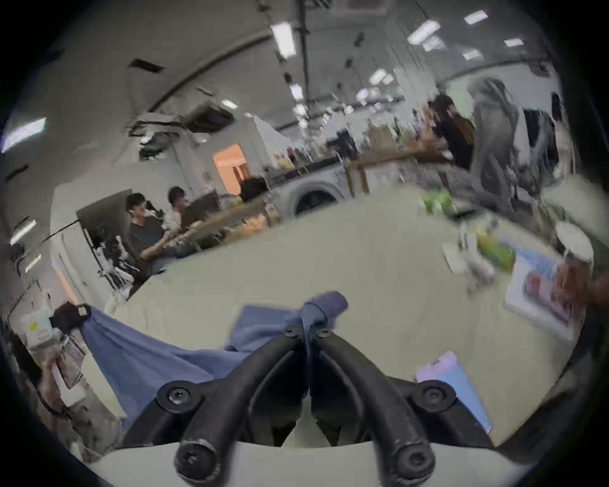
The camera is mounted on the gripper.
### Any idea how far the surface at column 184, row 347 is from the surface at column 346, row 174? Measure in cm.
They're about 137.5 cm apart.

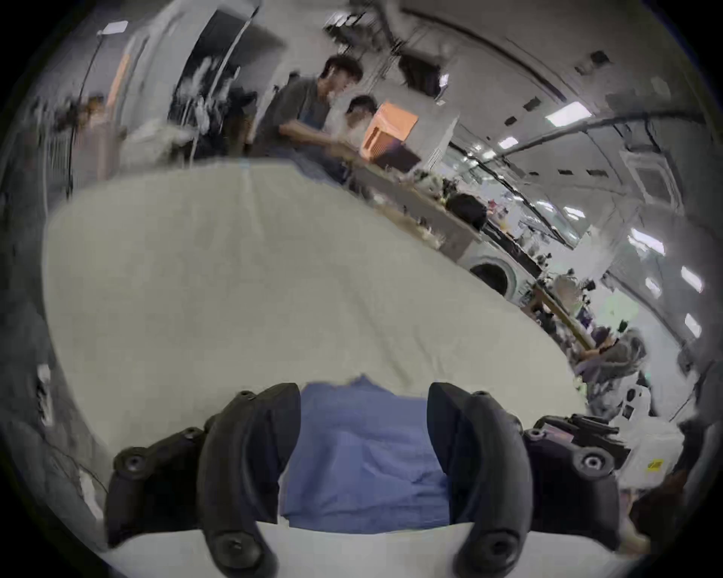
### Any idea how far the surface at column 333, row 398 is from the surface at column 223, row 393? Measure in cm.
They're about 12.7 cm apart.

